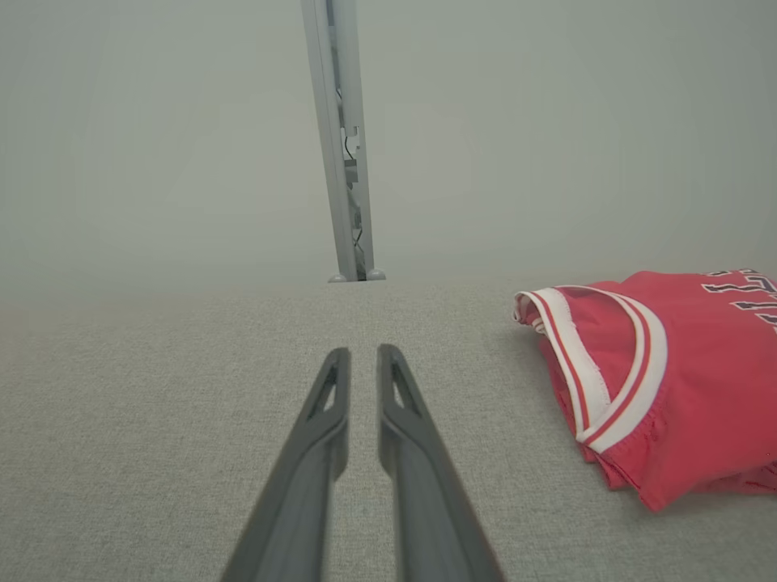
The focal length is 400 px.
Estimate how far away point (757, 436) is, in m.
0.188
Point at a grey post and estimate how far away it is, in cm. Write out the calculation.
Pixel: (335, 164)
Edge pixels: (320, 142), (365, 137)
Apparent size = √((365 − 320)² + (142 − 137)²) = 45 px
Real size ≈ 7.4 cm
Distance from the camera = focal length × real size / apparent size = 400 × 7.4 / 45 = 65.8 cm
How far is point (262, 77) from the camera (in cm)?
62.0
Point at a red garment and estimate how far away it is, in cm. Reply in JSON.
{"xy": [699, 389], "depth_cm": 21.4}
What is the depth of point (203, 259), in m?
0.772
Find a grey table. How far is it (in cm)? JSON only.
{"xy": [44, 419], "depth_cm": 30.4}
